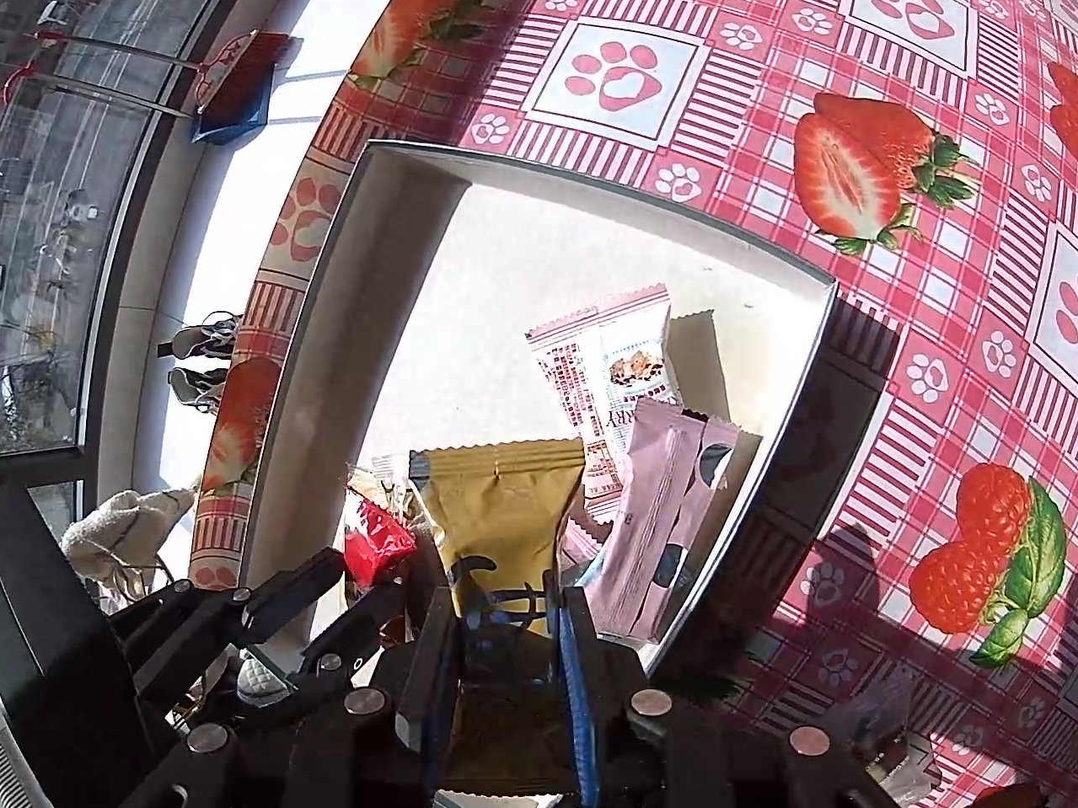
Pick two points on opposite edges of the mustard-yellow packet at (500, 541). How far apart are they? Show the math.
True span ≈ 4.0 cm
Opposite edges: (496, 445), (505, 622)
Apparent span = √((505 - 496)² + (622 - 445)²) = 177 px
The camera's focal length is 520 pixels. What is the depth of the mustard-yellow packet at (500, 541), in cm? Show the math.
Distance from the camera = focal length · true span / apparent span = 520 · 4.0 / 177 = 11.8 cm
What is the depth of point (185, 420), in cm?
120.2
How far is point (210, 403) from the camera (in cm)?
70.3
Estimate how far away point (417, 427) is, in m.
0.253
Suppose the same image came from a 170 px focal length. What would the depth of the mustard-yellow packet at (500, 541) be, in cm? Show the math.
Distance from the camera = focal length · true span / apparent span = 170 · 4.0 / 177 = 3.8 cm
